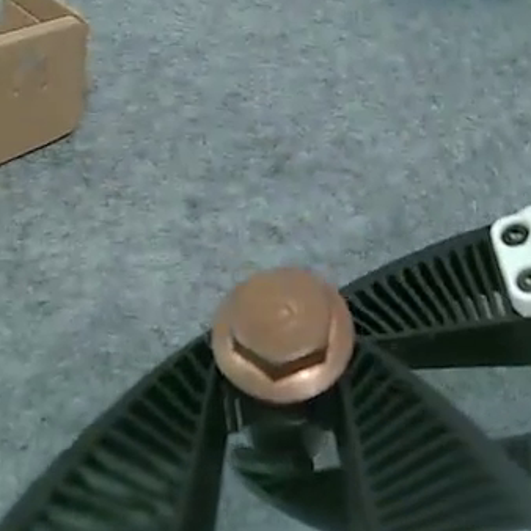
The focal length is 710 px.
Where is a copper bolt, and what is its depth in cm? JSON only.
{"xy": [283, 329], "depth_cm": 10.5}
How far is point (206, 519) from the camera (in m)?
0.092
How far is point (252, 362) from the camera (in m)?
0.109
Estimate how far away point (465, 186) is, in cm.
44.1
